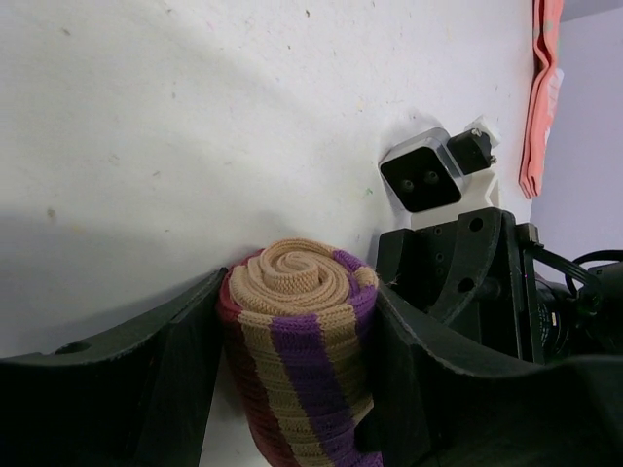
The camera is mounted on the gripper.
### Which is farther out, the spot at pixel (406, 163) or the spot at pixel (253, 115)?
spot at pixel (406, 163)

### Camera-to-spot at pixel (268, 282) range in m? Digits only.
0.126

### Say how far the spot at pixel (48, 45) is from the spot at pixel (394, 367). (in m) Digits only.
0.125

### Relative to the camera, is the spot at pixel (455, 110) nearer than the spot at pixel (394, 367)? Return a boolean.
false

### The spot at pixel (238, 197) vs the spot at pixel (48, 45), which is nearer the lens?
spot at pixel (48, 45)

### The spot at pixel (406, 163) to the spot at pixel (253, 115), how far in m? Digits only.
0.108

